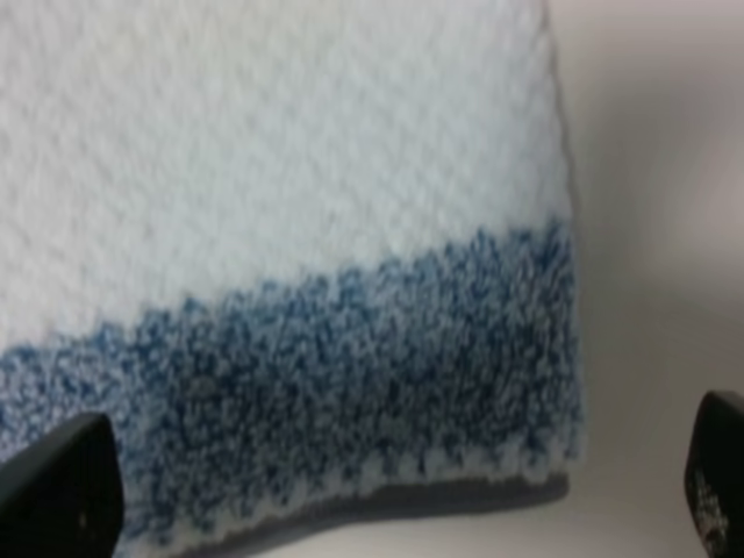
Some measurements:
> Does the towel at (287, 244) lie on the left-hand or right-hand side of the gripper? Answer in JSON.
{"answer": "left"}
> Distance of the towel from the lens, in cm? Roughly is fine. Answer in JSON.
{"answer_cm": 16}
